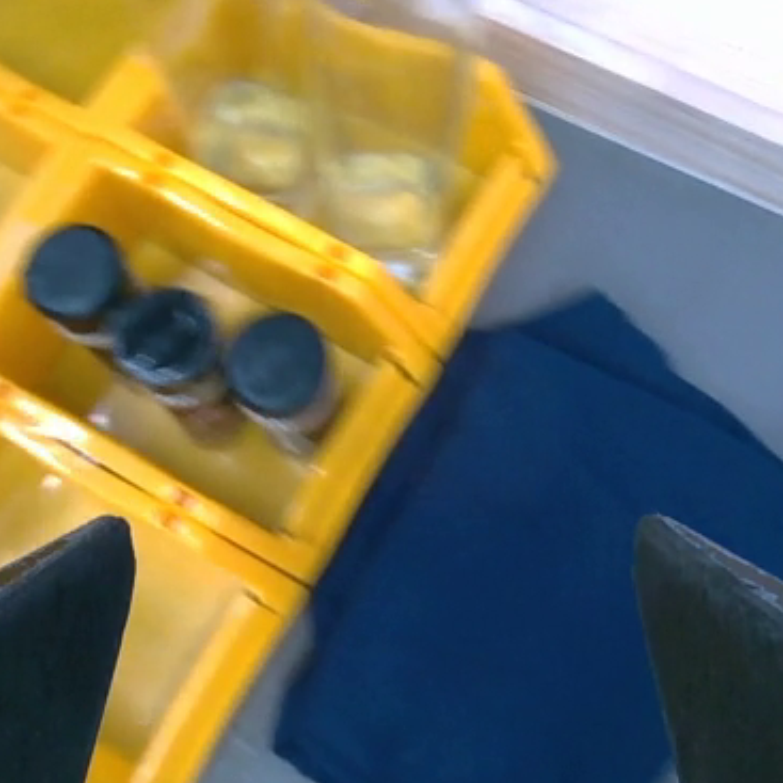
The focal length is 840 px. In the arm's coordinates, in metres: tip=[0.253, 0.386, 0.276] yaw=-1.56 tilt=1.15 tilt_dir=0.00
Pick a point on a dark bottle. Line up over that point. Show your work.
Dark bottle: at (77, 280)
Where the gripper would land: (379, 608)
Error right in the image ≈ -0.117 m
Error up in the image ≈ 0.118 m
Image right, in the arm's axes = (cos(yaw), sin(yaw)) = (cos(-1.56), sin(-1.56)) = (0.011, -1.000)
Image up, in the arm's axes = (-sin(yaw), cos(yaw)) = (1.000, 0.011)
Move = error right × image right + error up × image up = -0.117 × (0.011, -1.000) + 0.118 × (1.000, 0.011) = (0.117, 0.118) m
Goal = tip + move = (0.253, 0.386) + (0.117, 0.118) = (0.370, 0.504) m
Distance to move = √(0.117² + 0.118²) = 0.166 m
Already lined up (within 0.02 m)? 0.166 ≥ 0.02, so no
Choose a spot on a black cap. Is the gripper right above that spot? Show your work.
Black cap: at (278, 359)
Where the gripper would land: (379, 608)
Error right in the image ≈ -0.039 m
Error up in the image ≈ 0.087 m
Image right, in the arm's axes = (cos(yaw), sin(yaw)) = (cos(-1.56), sin(-1.56)) = (0.011, -1.000)
Image up, in the arm's axes = (-sin(yaw), cos(yaw)) = (1.000, 0.011)
Move = error right × image right + error up × image up = -0.039 × (0.011, -1.000) + 0.087 × (1.000, 0.011) = (0.087, 0.040) m
Goal = tip + move = (0.253, 0.386) + (0.087, 0.040) = (0.340, 0.426) m
Distance to move = √(0.087² + 0.040²) = 0.096 m
Lined up (within 0.02 m)? 0.096 ≥ 0.02, so no
